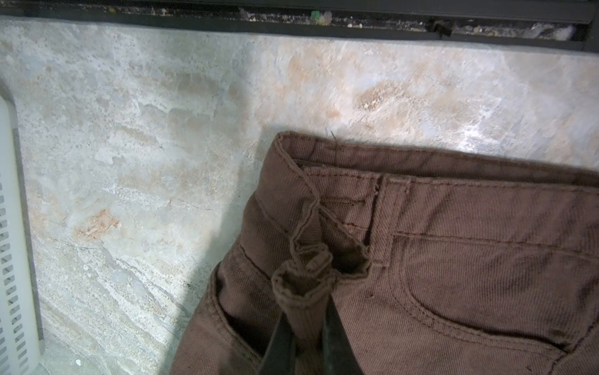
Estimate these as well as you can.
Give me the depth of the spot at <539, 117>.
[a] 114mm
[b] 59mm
[a]
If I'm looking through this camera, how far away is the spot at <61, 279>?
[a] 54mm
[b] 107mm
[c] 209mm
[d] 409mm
[c]
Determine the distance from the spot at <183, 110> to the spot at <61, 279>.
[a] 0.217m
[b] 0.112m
[a]
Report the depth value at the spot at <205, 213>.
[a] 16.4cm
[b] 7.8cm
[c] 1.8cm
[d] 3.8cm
[a]
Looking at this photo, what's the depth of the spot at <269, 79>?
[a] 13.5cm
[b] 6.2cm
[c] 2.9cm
[a]
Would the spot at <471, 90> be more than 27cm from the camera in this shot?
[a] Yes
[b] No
[b]
